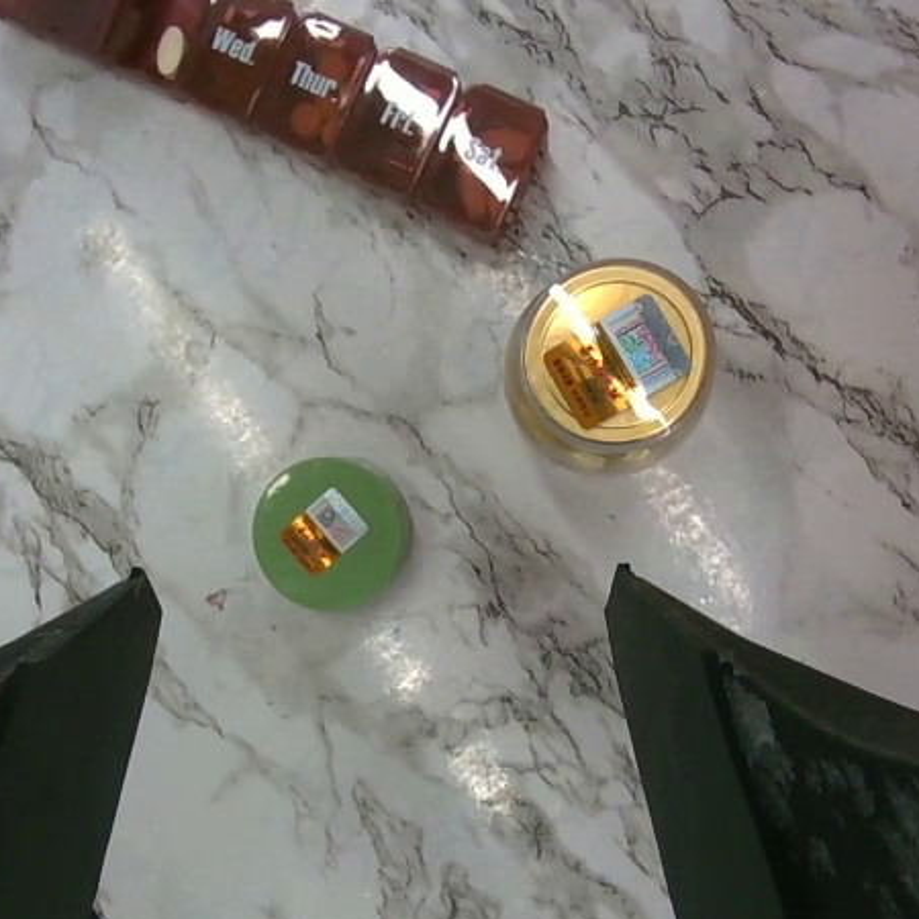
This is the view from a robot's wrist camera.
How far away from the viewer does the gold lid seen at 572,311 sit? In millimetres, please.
approximately 164 millimetres
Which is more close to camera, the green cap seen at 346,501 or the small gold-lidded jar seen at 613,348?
the small gold-lidded jar
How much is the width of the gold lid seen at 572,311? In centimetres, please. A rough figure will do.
approximately 4 centimetres
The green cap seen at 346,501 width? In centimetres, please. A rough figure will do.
approximately 5 centimetres
